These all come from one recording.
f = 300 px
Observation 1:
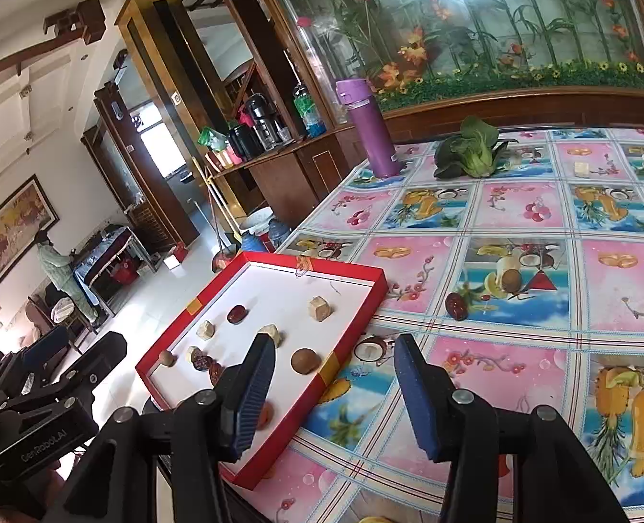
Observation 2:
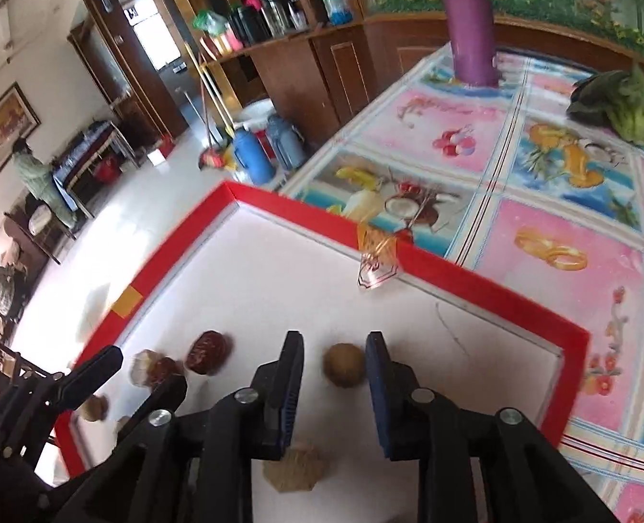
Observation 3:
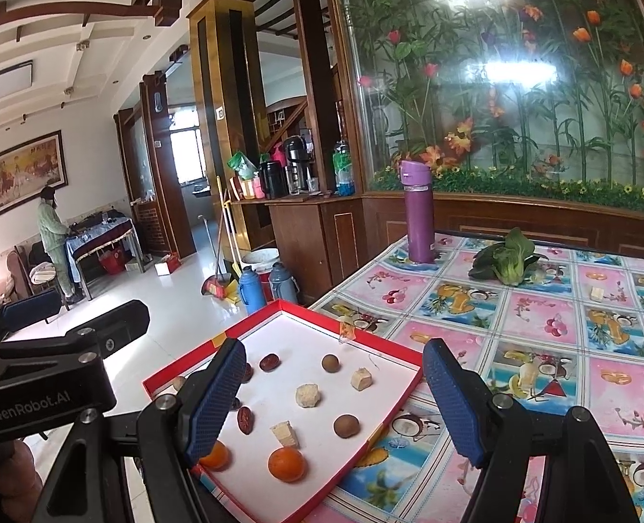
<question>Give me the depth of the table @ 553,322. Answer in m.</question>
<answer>0.347 m</answer>
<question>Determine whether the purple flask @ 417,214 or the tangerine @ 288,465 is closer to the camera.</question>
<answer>The tangerine</answer>
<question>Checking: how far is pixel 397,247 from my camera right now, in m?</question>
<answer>0.701 m</answer>
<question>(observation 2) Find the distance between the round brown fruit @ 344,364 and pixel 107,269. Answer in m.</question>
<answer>2.344 m</answer>
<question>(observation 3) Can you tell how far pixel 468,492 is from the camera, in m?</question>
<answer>0.174 m</answer>
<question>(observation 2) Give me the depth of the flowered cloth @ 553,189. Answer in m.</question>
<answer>0.171 m</answer>
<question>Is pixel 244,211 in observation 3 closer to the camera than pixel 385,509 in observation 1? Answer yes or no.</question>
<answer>No</answer>
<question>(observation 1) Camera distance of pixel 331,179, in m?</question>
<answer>1.643 m</answer>
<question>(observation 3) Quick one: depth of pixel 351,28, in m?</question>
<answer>1.288 m</answer>
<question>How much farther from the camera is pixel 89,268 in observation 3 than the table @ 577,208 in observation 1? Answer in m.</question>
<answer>2.817 m</answer>
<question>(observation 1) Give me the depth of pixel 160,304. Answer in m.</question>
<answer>2.533 m</answer>
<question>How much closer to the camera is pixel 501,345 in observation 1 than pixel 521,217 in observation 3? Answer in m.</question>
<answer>0.909 m</answer>
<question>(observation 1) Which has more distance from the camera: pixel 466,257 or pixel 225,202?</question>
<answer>Pixel 225,202</answer>
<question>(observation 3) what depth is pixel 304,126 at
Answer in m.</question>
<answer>2.028 m</answer>
